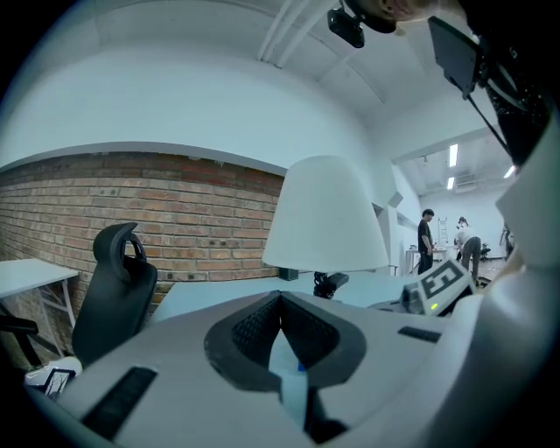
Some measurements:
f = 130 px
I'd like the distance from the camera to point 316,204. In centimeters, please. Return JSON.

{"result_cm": 17.0}

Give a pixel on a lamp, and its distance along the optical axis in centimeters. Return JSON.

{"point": [325, 213], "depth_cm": 16.3}

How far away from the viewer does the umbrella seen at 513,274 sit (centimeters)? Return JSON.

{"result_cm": null}

